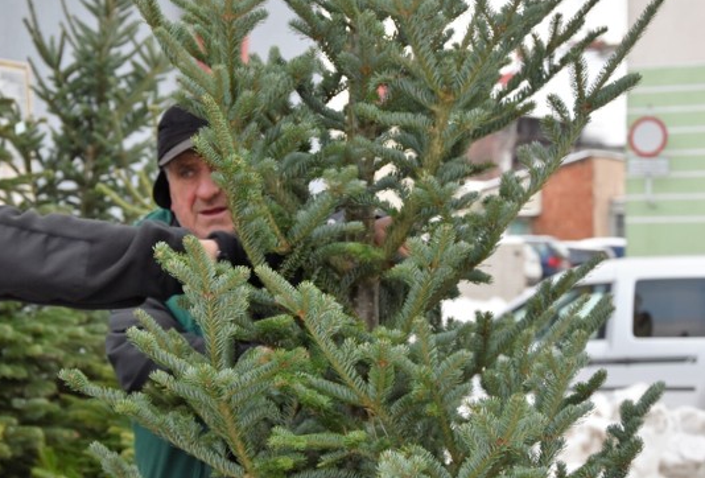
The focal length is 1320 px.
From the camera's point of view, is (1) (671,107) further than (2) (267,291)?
Yes

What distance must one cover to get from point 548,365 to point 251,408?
436 millimetres

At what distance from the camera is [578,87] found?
2135 mm

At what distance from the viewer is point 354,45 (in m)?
2.20

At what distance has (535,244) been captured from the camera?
28295 millimetres

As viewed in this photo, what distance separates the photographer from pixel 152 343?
183 cm

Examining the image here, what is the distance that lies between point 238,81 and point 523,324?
65cm

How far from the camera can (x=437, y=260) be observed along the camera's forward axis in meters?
1.90

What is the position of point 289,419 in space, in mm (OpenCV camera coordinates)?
(-95, 272, 1988)

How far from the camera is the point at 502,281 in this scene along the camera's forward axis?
80.0ft

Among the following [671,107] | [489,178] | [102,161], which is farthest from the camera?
[671,107]

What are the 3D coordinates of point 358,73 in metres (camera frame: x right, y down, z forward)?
(0.01, -0.27, 2.13)

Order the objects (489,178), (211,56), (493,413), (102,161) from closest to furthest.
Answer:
(493,413) → (211,56) → (489,178) → (102,161)

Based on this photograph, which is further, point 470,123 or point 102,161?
point 102,161

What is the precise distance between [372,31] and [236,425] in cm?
66

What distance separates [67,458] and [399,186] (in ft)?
11.2

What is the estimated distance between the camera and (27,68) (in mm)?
7421

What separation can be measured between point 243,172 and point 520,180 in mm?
513

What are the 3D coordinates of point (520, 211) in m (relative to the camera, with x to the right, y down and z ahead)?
(0.28, -0.04, 2.17)

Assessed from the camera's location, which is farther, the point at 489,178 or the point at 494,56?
the point at 489,178

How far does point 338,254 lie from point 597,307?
0.51 m

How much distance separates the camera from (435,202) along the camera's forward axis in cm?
201

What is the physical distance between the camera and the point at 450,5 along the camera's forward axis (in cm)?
227
